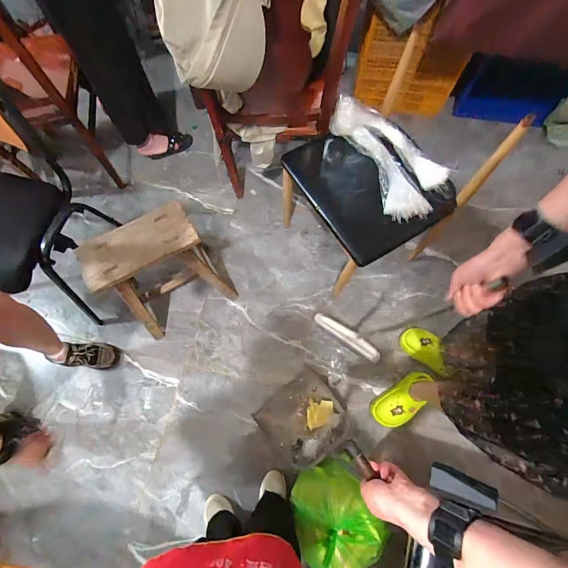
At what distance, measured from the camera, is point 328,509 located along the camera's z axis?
0.918m

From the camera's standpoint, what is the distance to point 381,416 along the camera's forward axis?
109.2cm

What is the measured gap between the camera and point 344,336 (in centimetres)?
114.5

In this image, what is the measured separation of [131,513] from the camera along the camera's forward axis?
3.438ft

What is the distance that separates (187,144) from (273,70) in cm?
113.0

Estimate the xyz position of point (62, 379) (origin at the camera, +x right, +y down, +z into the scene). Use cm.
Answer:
(-91.8, 39.7, 120.7)

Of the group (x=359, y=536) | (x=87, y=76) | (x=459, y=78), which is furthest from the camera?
(x=459, y=78)

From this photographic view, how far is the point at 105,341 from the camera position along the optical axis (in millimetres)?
1277

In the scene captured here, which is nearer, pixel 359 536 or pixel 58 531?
pixel 359 536

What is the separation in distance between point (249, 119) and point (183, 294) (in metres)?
0.745

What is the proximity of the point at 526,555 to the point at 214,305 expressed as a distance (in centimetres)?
117.2

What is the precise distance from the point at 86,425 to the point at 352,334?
1105 millimetres

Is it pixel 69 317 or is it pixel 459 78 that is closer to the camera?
pixel 69 317

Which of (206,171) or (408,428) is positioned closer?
(408,428)

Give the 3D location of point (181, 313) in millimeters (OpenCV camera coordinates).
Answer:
(-452, 130, 1301)

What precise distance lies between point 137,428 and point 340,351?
859mm

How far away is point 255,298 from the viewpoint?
4.348ft

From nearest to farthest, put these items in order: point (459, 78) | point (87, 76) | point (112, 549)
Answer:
point (112, 549)
point (87, 76)
point (459, 78)

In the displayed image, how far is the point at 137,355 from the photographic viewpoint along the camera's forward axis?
1.239m

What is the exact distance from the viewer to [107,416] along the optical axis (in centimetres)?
116.8

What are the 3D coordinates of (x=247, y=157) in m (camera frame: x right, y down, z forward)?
(-0.206, -0.697, 1.675)

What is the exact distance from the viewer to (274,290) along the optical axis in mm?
1348

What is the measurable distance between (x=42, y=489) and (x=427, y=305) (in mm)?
1671
